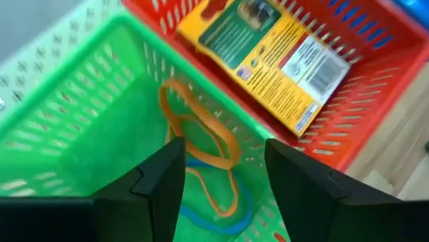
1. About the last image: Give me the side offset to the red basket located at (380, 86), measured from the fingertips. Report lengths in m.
Around 0.096 metres right.
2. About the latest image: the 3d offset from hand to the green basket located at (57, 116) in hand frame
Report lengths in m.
Approximately 0.097 metres left, 0.005 metres up and 0.032 metres forward.
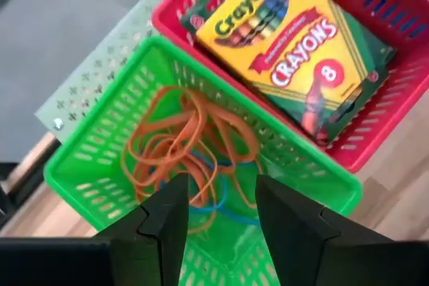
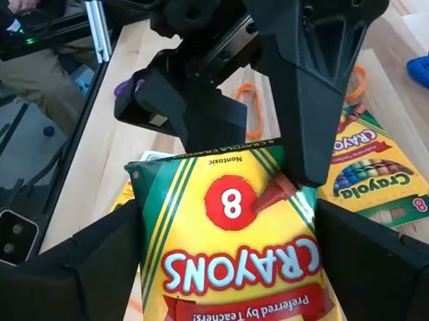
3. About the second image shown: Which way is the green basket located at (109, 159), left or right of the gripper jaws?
Confirmed: left.
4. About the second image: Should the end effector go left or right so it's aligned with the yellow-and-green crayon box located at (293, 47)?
Right.
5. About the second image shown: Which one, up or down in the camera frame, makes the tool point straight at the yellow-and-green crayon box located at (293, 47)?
Camera frame says up.
